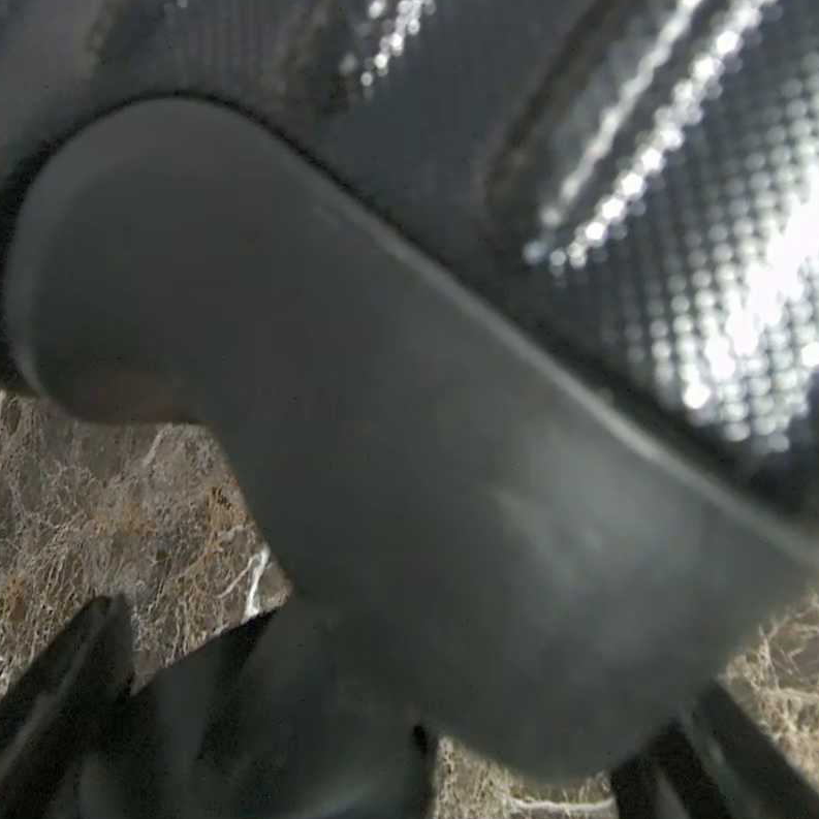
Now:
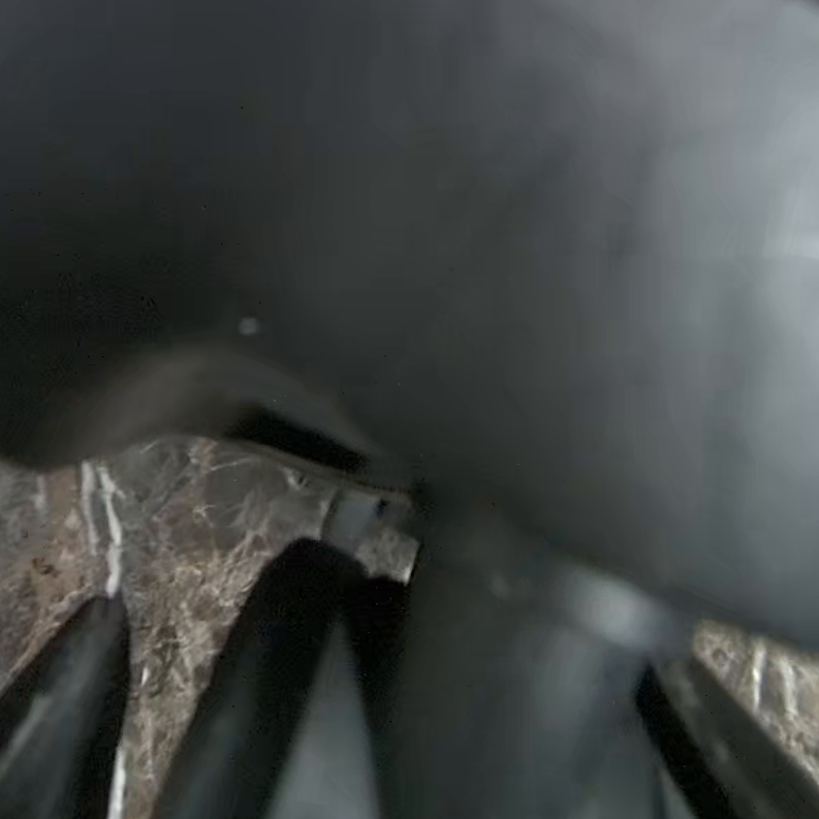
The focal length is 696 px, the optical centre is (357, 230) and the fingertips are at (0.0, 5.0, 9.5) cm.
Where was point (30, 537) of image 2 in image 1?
[213, 468]
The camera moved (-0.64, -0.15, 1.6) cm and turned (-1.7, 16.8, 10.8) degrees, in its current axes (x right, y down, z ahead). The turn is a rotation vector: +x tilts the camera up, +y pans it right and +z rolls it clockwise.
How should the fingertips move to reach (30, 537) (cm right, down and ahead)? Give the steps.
In image 1: (213, 468)
Lens distortion: small, but non-square pixels can throw off triangulation
Depth: about 26.8 cm
Right of the camera: about -12.6 cm
Down from the camera: about 11.1 cm
From the fingertips = (right, down, depth) - fingertips = (-12.6, 11.1, 26.8) - (0.0, 5.0, 9.5) = (-12.6, 6.1, 17.3) cm
Between the fingers? no
